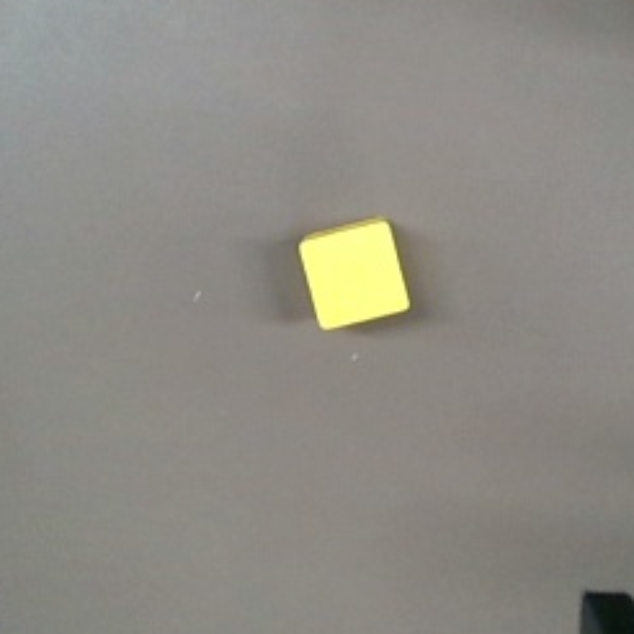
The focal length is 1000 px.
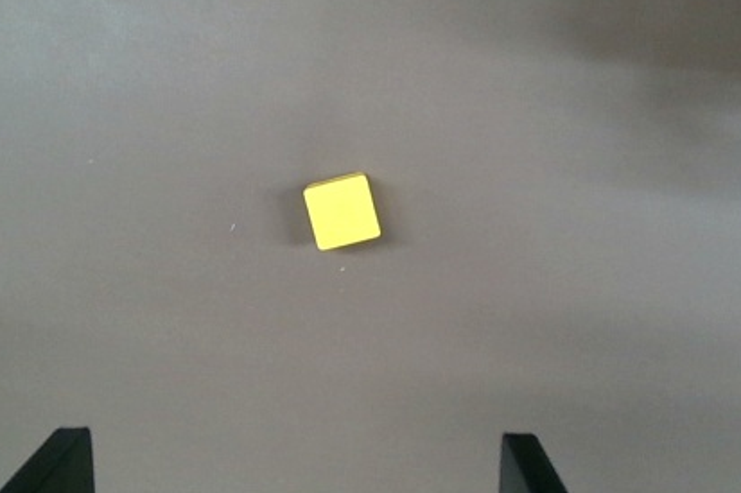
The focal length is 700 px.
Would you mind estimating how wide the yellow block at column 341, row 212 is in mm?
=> 52 mm
